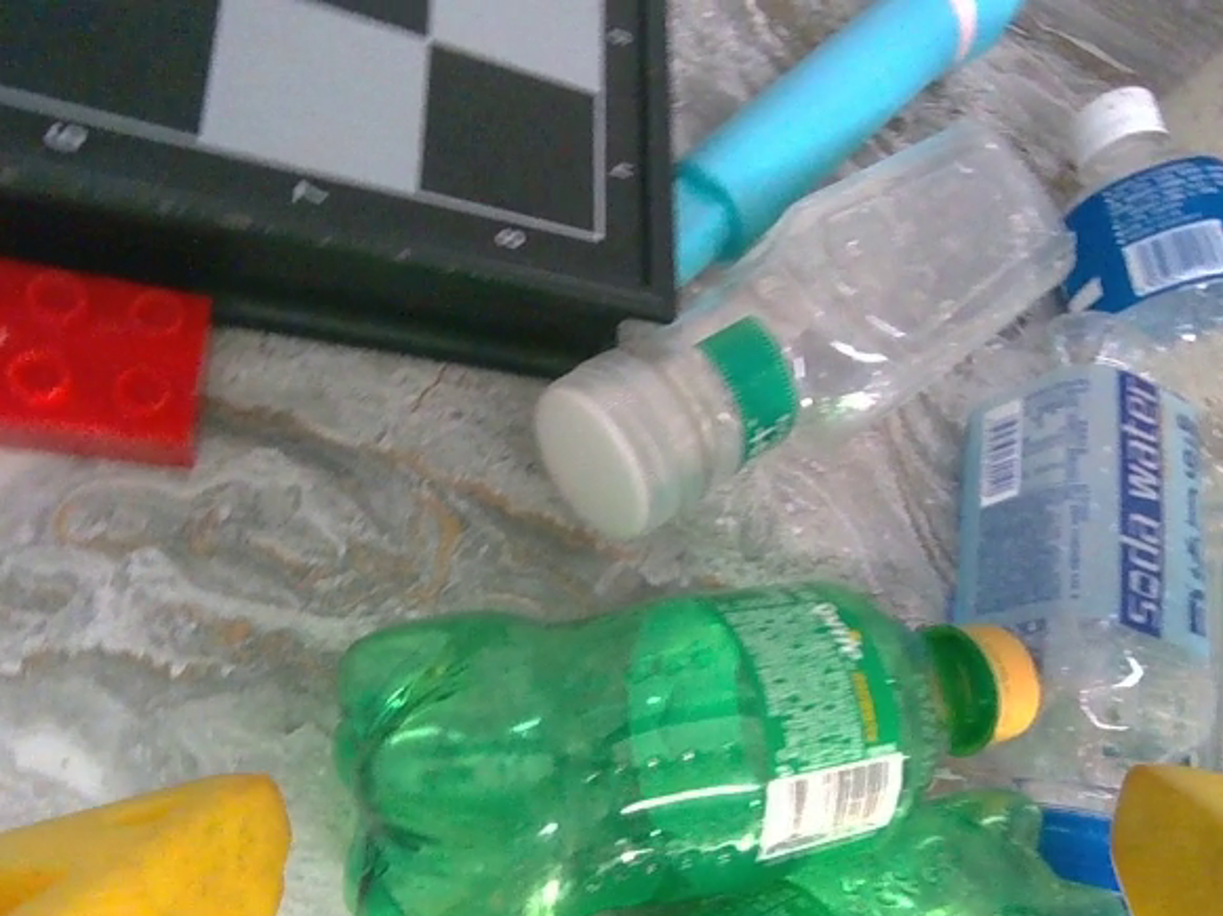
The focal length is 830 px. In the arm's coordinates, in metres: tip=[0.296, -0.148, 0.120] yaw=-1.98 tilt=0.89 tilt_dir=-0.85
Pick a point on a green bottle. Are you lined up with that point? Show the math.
Green bottle: at (550, 778)
Spot straight below the gripper: (550, 810)
Error right in the image ≈ 0.000 m
Error up in the image ≈ 0.005 m
Image right, in the arm's axes = (cos(yaw), sin(yaw)) = (cos(-1.98), sin(-1.98)) = (-0.398, -0.917)
Image up, in the arm's axes = (-sin(yaw), cos(yaw)) = (0.917, -0.398)
Move = error right × image right + error up × image up = 0.000 × (-0.398, -0.917) + 0.005 × (0.917, -0.398) = (0.005, -0.002) m
Target = tip + move = (0.296, -0.148) + (0.005, -0.002) = (0.301, -0.150) m
Length of the move = √(0.005² + (-0.002)²) = 0.005 m
Lined up (within 0.02 m)? 0.005 < 0.02, so yes
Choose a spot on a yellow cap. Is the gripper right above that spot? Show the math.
Yellow cap: at (1013, 664)
Spot straight below the gripper: (550, 810)
Error right in the image ≈ 0.119 m
Error up in the image ≈ 0.033 m
Image right, in the arm's axes = (cos(yaw), sin(yaw)) = (cos(-1.98), sin(-1.98)) = (-0.398, -0.917)
Image up, in the arm's axes = (-sin(yaw), cos(yaw)) = (0.917, -0.398)
Move = error right × image right + error up × image up = 0.119 × (-0.398, -0.917) + 0.033 × (0.917, -0.398) = (-0.017, -0.122) m
Target = tip + move = (0.296, -0.148) + (-0.017, -0.122) = (0.279, -0.270) m
Length of the move = √((-0.017)² + (-0.122)²) = 0.123 m
Lined up (within 0.02 m)? 0.123 ≥ 0.02, so no
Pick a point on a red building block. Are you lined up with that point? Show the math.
Red building block: at (99, 352)
Spot straight below the gripper: (550, 810)
Error right in the image ≈ -0.083 m
Error up in the image ≈ 0.082 m
Image right, in the arm's axes = (cos(yaw), sin(yaw)) = (cos(-1.98), sin(-1.98)) = (-0.398, -0.917)
Image up, in the arm's axes = (-sin(yaw), cos(yaw)) = (0.917, -0.398)
Move = error right × image right + error up × image up = -0.083 × (-0.398, -0.917) + 0.082 × (0.917, -0.398) = (0.108, 0.043) m
Target = tip + move = (0.296, -0.148) + (0.108, 0.043) = (0.404, -0.105) m
Length of the move = √(0.108² + 0.043²) = 0.116 m
Lined up (within 0.02 m)? 0.116 ≥ 0.02, so no
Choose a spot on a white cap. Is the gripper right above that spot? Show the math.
White cap: at (1120, 114)
Spot straight below the gripper: (550, 810)
Error right in the image ≈ 0.206 m
Error up in the image ≈ 0.239 m
Image right, in the arm's axes = (cos(yaw), sin(yaw)) = (cos(-1.98), sin(-1.98)) = (-0.398, -0.917)
Image up, in the arm's axes = (-sin(yaw), cos(yaw)) = (0.917, -0.398)
Move = error right × image right + error up × image up = 0.206 × (-0.398, -0.917) + 0.239 × (0.917, -0.398) = (0.137, -0.284) m
Target = tip + move = (0.296, -0.148) + (0.137, -0.284) = (0.433, -0.432) m
Length of the move = √(0.137² + (-0.284)²) = 0.315 m
Lined up (within 0.02 m)? 0.315 ≥ 0.02, so no
